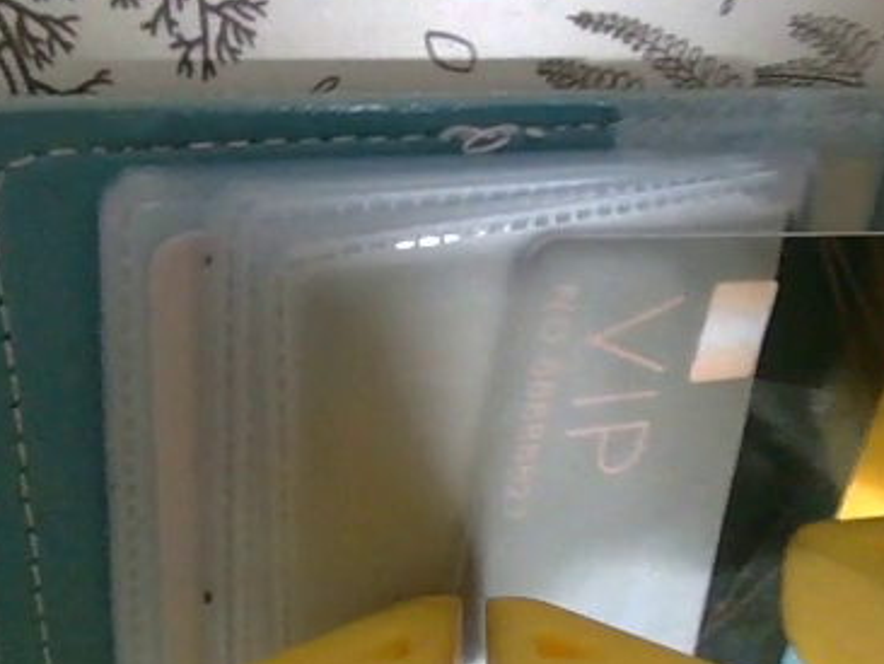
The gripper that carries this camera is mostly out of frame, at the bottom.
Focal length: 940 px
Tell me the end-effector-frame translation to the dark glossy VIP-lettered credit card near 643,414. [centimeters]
1.7 centimeters right, 1.8 centimeters up, 1.3 centimeters forward

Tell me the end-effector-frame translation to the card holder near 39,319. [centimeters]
3.5 centimeters left, 3.8 centimeters up, 0.4 centimeters back

